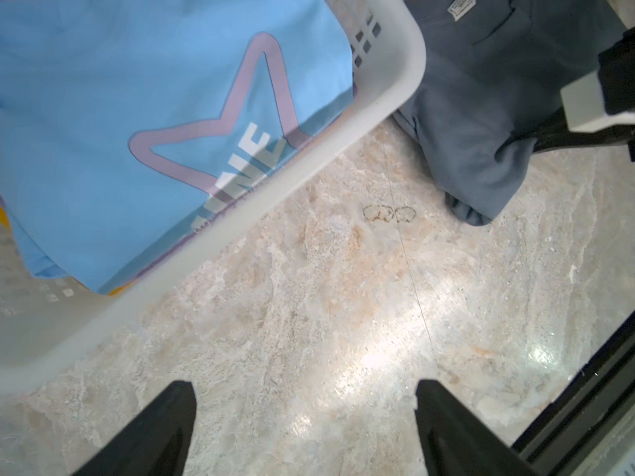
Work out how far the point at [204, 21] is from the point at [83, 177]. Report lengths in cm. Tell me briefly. A string stretched from the point at [204, 21] to the point at [83, 177] would measure 13.2 cm.
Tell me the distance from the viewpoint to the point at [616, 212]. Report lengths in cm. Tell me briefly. Seen from the camera, the point at [616, 212] lies at a depth of 33.4 cm.
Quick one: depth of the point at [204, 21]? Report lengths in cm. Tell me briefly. The distance from the camera to the point at [204, 21] is 18.9 cm.
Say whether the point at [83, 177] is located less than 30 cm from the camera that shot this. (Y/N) Y.
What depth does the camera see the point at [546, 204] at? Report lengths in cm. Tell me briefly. The z-distance from the camera to the point at [546, 204] is 32.0 cm.
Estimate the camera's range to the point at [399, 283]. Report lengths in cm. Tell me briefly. From where the picture was taken, the point at [399, 283] is about 29.0 cm away.
